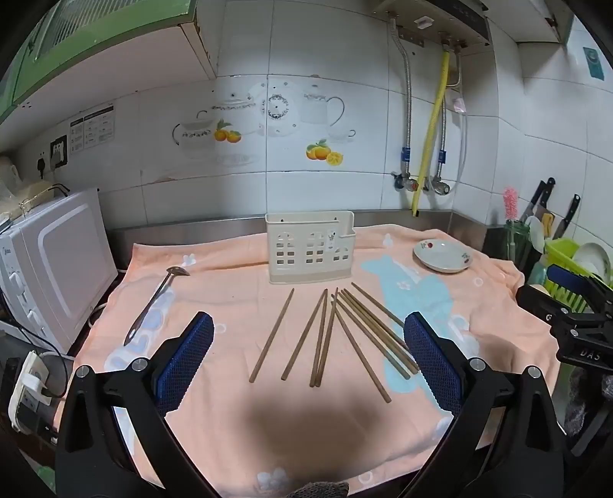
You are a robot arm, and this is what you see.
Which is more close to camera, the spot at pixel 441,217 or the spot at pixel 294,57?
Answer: spot at pixel 294,57
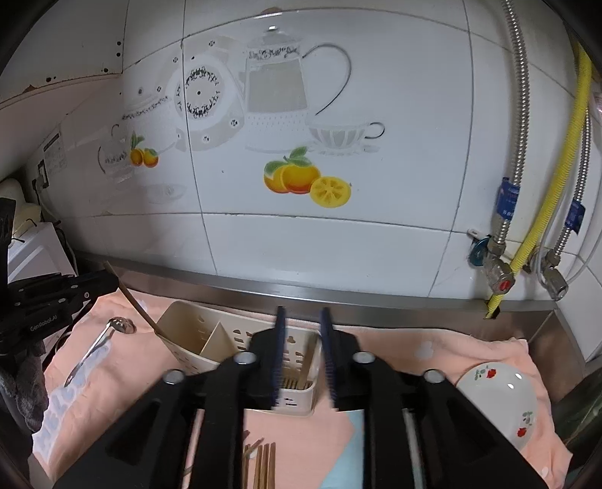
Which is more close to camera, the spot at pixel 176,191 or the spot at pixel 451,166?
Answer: spot at pixel 451,166
